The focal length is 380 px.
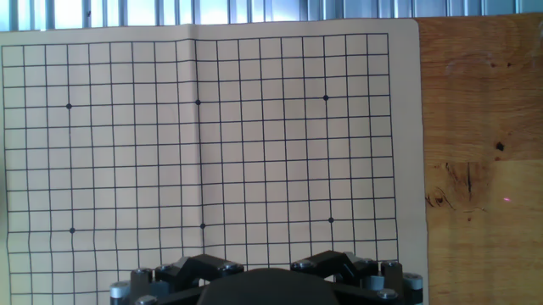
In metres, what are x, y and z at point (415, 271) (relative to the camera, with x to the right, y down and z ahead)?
(0.157, 0.136, 0.428)

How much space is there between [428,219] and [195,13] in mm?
346

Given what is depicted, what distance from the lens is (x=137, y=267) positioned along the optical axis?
1.376ft

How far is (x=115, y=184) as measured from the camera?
0.421m

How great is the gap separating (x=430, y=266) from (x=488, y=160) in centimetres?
13.5

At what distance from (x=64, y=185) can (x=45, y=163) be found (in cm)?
3.1

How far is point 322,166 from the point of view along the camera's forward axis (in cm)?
42.4

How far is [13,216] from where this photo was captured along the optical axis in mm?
419

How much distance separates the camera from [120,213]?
0.420 meters

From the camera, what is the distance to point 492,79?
16.96 inches

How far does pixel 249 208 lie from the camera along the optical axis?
42.3cm

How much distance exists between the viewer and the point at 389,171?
0.426m

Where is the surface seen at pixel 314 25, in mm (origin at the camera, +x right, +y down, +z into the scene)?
(44, -136, 424)

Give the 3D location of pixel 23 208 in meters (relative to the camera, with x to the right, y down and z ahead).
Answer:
(-0.273, 0.065, 0.419)

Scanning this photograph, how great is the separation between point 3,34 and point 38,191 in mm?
177

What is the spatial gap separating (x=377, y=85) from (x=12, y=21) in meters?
0.409

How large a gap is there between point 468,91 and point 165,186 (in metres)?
0.353

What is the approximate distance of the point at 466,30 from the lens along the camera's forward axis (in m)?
0.430
